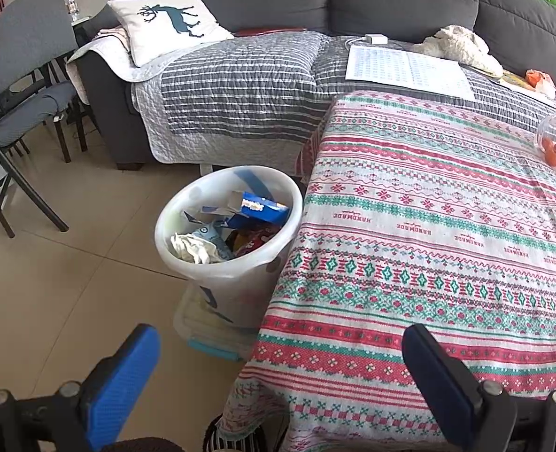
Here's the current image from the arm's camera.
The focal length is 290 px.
Check which of the spot at pixel (x=358, y=77) and the white plastic trash bin at (x=217, y=275) is farther from the camera. -> The spot at pixel (x=358, y=77).
i need the depth for the spot at pixel (x=134, y=121)
Use mm. -> About 793 mm.
I'm trying to figure out if the spot at pixel (x=374, y=210) or the spot at pixel (x=125, y=369) is closer to the camera. Which? -> The spot at pixel (x=125, y=369).
